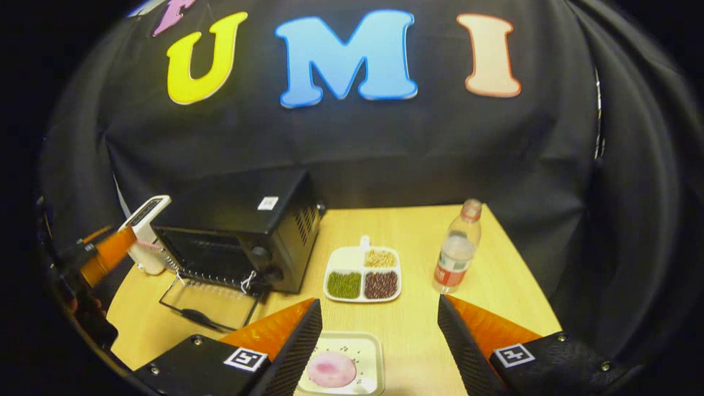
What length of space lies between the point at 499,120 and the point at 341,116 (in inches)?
14.94

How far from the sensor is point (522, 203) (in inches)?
21.36

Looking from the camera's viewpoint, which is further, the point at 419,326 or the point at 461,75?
the point at 461,75

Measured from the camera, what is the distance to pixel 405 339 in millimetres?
307

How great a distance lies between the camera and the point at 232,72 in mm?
433

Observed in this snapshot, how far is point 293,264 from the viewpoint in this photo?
1.288ft

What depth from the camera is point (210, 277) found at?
0.42 metres

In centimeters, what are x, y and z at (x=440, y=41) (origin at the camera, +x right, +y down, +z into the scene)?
(18.1, -40.0, 36.6)

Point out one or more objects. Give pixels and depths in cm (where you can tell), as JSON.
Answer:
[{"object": "wooden tabletop", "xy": [411, 371], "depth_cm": 24.5}, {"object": "pink food", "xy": [331, 369]}, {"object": "black electric oven", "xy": [242, 228], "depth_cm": 33.6}]

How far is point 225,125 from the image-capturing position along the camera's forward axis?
20.13 inches

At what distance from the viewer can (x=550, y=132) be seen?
0.42 meters

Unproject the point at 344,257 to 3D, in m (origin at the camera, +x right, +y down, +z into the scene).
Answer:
(-0.019, 0.152, 0.497)

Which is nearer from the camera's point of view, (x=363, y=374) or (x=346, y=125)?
(x=363, y=374)

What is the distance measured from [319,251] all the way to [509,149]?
569mm

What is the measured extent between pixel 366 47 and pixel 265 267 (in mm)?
536

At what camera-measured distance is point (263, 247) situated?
34.3 centimetres

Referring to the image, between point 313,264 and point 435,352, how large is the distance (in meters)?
0.34

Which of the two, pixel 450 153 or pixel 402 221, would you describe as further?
pixel 402 221
